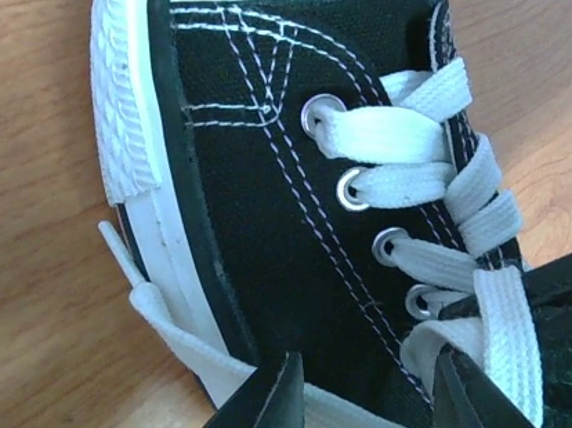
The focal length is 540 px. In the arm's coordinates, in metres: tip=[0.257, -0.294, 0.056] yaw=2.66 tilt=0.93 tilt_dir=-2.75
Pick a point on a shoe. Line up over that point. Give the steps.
Shoe: pixel (303, 180)
Going straight down, the gripper lands at: (325, 381)
Offset right in the image: about -0.007 m
Offset up in the image: about 0.039 m
Image right, in the arm's axes = (cos(yaw), sin(yaw)) = (cos(2.66), sin(2.66)) = (-0.886, 0.463)
Image up, in the arm's axes = (-sin(yaw), cos(yaw)) = (-0.463, -0.886)
Move = offset right * image right + offset up * image up = -0.007 * (-0.886, 0.463) + 0.039 * (-0.463, -0.886) = (-0.012, -0.038) m
Target = tip + move = (0.257, -0.294) + (-0.012, -0.038) = (0.245, -0.332) m
Length of the move = sqrt((-0.012)^2 + (-0.038)^2) = 0.040 m
Lined up to begin with (within 0.02 m)? 0.040 >= 0.02, so no
